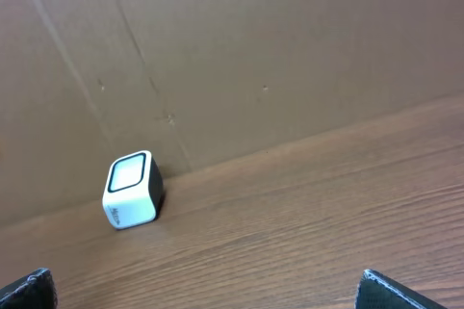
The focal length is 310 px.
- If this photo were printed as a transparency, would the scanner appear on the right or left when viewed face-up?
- left
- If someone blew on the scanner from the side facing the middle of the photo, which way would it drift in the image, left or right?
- left
